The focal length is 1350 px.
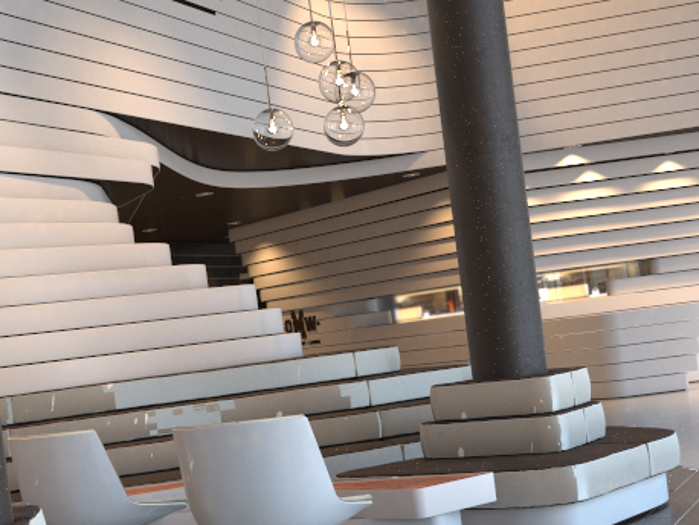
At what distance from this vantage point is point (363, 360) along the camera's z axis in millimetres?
8585

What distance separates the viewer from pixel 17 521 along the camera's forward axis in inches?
108

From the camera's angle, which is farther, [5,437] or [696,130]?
[696,130]

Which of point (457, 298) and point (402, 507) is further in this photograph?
point (457, 298)

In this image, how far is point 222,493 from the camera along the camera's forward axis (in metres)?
4.72

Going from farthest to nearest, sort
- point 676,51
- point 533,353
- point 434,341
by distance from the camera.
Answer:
point 434,341 → point 676,51 → point 533,353

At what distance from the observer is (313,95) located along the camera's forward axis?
13.6 metres

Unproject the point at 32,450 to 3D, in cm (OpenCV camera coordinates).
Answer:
(-133, 79, 554)

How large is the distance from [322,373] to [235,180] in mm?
6091

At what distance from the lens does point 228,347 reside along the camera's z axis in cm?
855

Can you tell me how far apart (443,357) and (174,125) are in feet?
20.3

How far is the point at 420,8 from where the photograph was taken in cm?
1481

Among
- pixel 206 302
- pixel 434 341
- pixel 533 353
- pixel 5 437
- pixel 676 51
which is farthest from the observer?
pixel 434 341

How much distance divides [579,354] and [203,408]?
24.7 feet

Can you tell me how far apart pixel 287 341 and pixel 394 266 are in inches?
308

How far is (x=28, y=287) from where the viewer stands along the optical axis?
26.6ft

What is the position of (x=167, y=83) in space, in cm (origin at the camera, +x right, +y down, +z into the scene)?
(-147, -144, 1090)

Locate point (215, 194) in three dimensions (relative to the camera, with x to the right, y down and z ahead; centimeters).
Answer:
(-145, -73, 1464)

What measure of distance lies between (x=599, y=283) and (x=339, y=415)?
8.36 m

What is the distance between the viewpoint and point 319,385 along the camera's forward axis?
8236mm

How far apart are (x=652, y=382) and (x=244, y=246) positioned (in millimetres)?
6624

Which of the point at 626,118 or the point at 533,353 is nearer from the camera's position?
the point at 533,353

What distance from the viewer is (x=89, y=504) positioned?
5.51 metres
